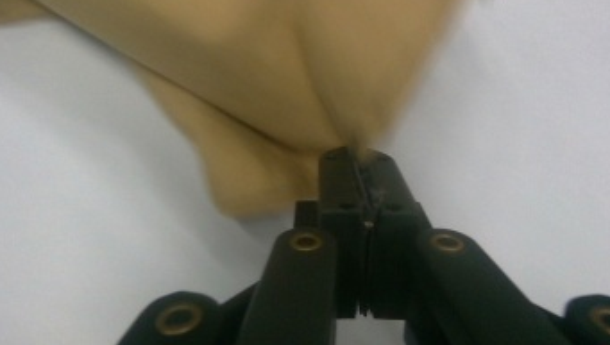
Distance (the surface at (448, 65), the shorts at pixel (249, 38)): 113 mm
closer: the surface at (584, 294) or the shorts at pixel (249, 38): the shorts at pixel (249, 38)
more distant of the surface at (584, 285) / the surface at (533, 50): the surface at (533, 50)
lens-to-surface at (455, 34) distance: 188 mm
